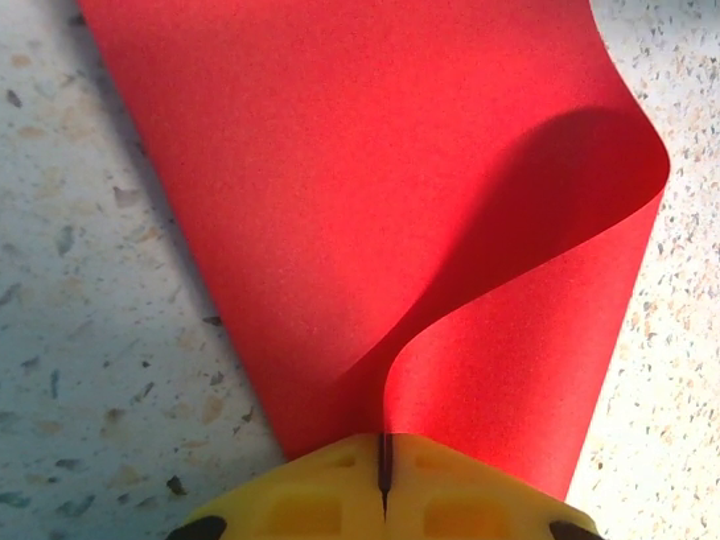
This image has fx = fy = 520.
The spot at pixel (517, 320) and the paper at pixel (393, 184) are four centimetres apart.
The direct distance between the spot at pixel (177, 192) and the spot at pixel (707, 534) works out to twenty-one centimetres.
The paper at pixel (393, 184) sits nine centimetres from the camera.
